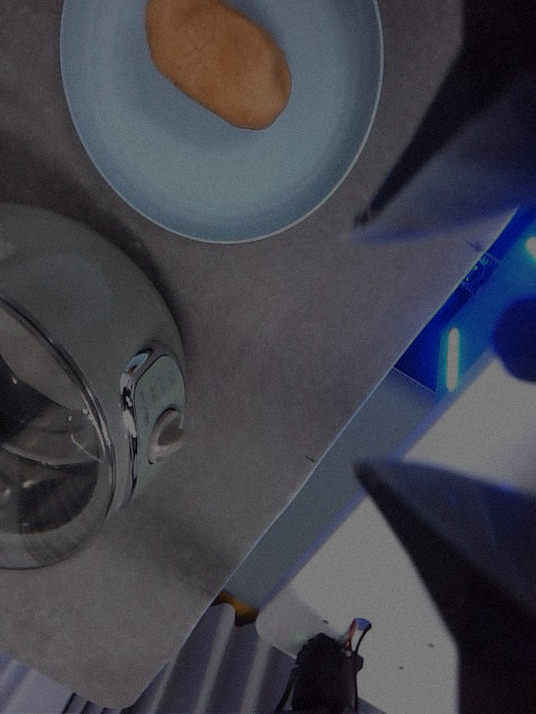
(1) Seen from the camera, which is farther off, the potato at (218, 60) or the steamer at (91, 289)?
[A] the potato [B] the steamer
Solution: B
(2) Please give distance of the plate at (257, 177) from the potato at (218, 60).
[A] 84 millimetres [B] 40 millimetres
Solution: A
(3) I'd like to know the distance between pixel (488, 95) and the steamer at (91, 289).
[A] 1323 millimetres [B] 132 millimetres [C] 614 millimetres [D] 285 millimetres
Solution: D
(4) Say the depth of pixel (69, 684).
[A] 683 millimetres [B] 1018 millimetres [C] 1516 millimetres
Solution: A
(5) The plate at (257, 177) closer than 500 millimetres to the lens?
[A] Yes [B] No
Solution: A
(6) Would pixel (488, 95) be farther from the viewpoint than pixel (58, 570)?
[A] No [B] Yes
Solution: A
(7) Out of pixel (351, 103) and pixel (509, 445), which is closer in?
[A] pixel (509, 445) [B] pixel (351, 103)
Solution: B
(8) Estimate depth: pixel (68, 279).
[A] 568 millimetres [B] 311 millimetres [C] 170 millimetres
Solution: B
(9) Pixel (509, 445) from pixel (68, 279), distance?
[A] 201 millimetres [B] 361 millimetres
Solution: B
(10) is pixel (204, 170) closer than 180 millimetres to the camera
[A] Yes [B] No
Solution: B
